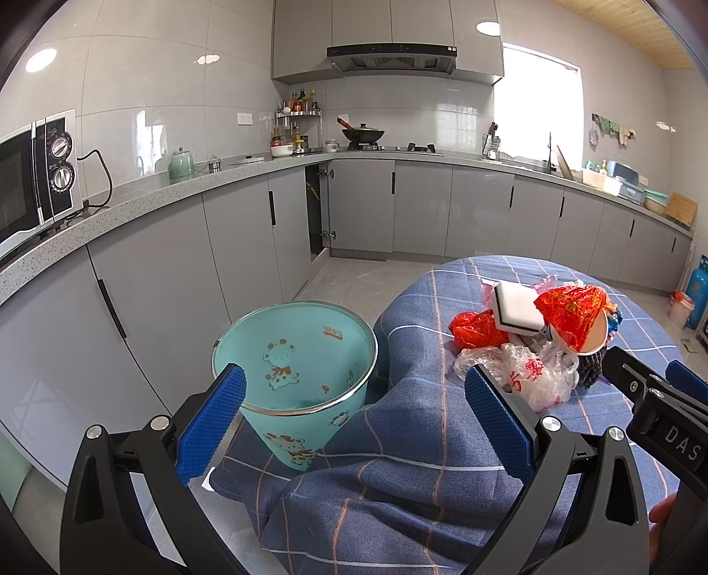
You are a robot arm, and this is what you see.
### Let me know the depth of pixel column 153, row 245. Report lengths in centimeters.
About 52.2 centimeters.

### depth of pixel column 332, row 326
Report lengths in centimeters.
About 43.8 centimeters.

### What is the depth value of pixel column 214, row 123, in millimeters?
About 1234 millimeters.

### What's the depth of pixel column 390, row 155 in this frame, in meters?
About 1.601 meters.

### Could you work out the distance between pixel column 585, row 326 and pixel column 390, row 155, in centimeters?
About 167.6 centimeters.

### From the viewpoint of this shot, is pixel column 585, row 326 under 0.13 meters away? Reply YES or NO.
NO.

